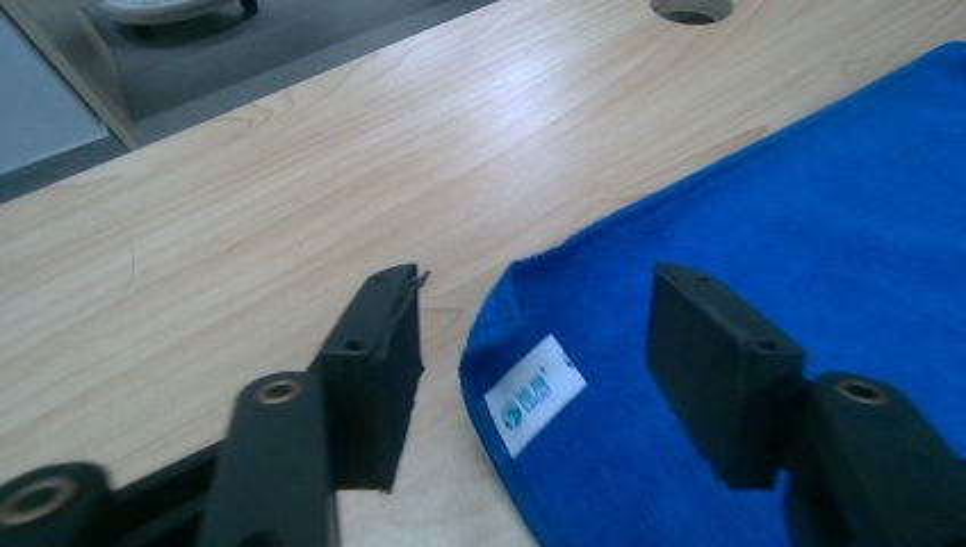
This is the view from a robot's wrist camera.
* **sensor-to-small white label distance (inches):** 6
